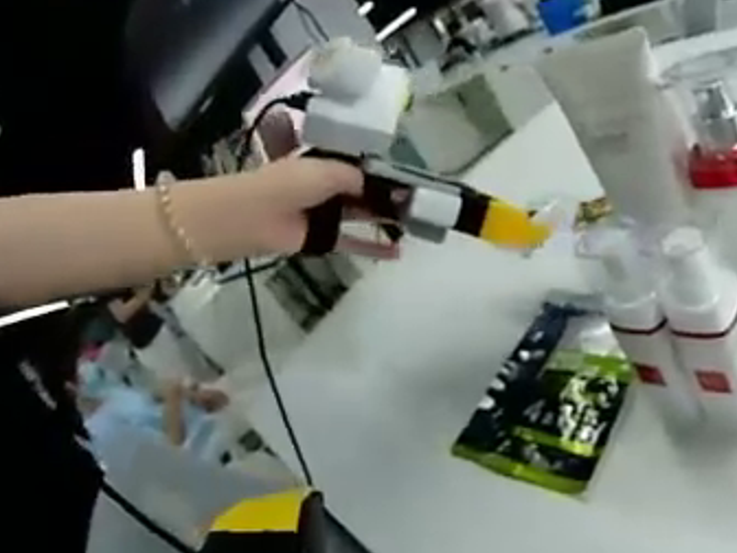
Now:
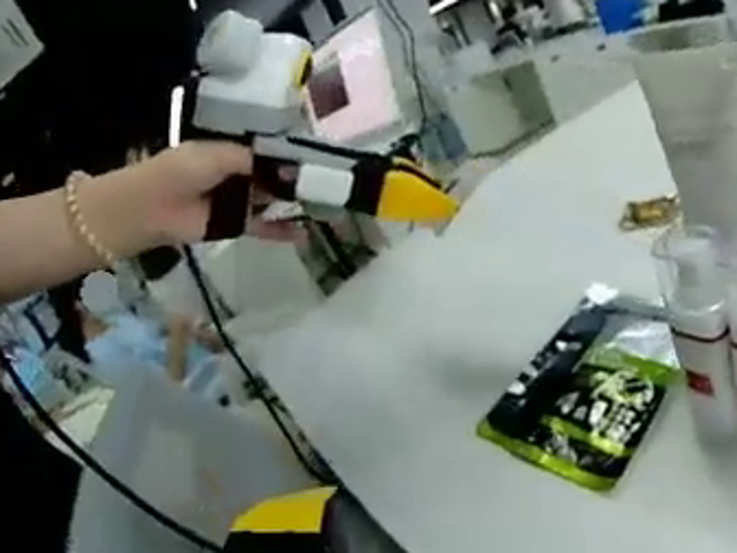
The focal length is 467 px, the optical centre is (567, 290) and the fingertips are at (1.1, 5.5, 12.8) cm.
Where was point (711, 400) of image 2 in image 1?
[666, 390]
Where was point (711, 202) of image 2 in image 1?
[635, 192]
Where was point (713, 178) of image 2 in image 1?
[634, 167]
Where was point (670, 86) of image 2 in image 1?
[576, 83]
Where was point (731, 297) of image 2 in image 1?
[660, 285]
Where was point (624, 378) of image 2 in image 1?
[585, 379]
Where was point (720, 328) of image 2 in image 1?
[657, 317]
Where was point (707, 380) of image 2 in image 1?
[656, 371]
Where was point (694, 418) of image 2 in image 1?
[657, 409]
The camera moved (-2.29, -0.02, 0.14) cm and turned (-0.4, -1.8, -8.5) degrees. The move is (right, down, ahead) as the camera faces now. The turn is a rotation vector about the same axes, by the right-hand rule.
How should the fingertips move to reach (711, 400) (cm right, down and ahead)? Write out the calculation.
Same point in image 1: (666, 390)
Lens distortion: too large to triangulate
Estimated depth ~ 21.1 cm
Right of the camera ~ 6.9 cm
Down from the camera ~ 5.3 cm
From the fingertips = (right, down, depth) - fingertips = (6.9, 5.3, 21.1) - (1.1, 5.5, 12.8) = (5.8, -0.2, 8.3) cm
Between the fingers? no
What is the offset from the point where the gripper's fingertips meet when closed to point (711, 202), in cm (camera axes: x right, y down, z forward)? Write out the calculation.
Same point in image 1: (635, 192)
Lens distortion: too large to triangulate
Estimated depth ~ 21.3 cm
Right of the camera ~ 6.9 cm
Down from the camera ~ -4.2 cm
From the fingertips = (right, down, depth) - fingertips = (6.9, -4.2, 21.3) - (1.1, 5.5, 12.8) = (5.8, -9.7, 8.5) cm
Between the fingers? no
